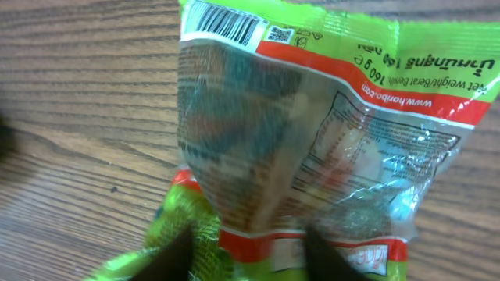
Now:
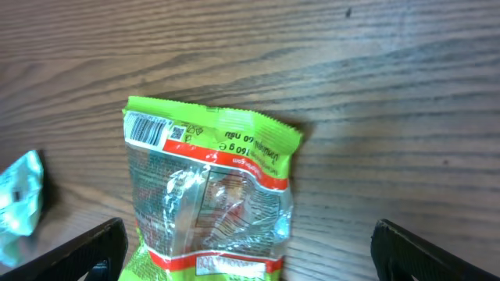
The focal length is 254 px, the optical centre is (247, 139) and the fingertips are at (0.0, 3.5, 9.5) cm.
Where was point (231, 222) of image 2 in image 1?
[343, 184]
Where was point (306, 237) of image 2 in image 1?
[435, 211]
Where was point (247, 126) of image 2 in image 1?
[389, 41]
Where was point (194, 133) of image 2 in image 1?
[310, 37]
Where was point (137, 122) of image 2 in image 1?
[210, 11]
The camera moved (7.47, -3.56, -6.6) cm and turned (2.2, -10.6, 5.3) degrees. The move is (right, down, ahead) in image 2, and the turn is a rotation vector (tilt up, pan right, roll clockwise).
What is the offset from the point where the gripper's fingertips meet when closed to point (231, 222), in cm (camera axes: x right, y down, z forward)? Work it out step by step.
Match in image 1: (343, 184)
Lens distortion: small
Without the rotation = (343, 184) rotated by (-2.2, 10.6, -5.3) degrees = (407, 187)
Shift in x = 407 - 231 = 176 px
Pixels from centre = 407 - 247 = 160 px
Depth = (focal length × move right - pixels from centre × move ahead) / shift = (254 × 7.47 - 160 × (-6.6)) / 176 = (1897.38 - (-1056)) / 176 = 2953.38 / 176 = 16.8 cm
Right of the camera = (x - centre x) × depth / focal length = (231 - 247) × 16.8 / 254 = -1.1 cm
Down from the camera = (y - centre y) × depth / focal length = (222 - 139) × 16.8 / 254 = 5.5 cm
Offset = (right, down, depth) - fingertips = (-1.1, 5.5, 16.8) - (0.0, 3.5, 9.5) = (-1.1, 2.0, 7.3) cm
Between the fingers? no
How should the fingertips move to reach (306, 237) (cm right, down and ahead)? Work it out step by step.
Match in image 1: (435, 211)
Lens distortion: small
Without the rotation = (435, 211) rotated by (-2.2, 10.6, -5.3) degrees = (532, 212)
Shift in x = 532 - 306 = 226 px
Pixels from centre = 532 - 247 = 285 px
Depth = (focal length × move right - pixels from centre × move ahead) / shift = (254 × 7.47 - 285 × (-6.6)) / 226 = (1897.38 - (-1881)) / 226 = 3778.38 / 226 = 16.7 cm
Right of the camera = (x - centre x) × depth / focal length = (306 - 247) × 16.7 / 254 = 3.9 cm
Down from the camera = (y - centre y) × depth / focal length = (237 - 139) × 16.7 / 254 = 6.4 cm
Offset = (right, down, depth) - fingertips = (3.9, 6.4, 16.7) - (0.0, 3.5, 9.5) = (3.9, 2.9, 7.2) cm
Between the fingers? no
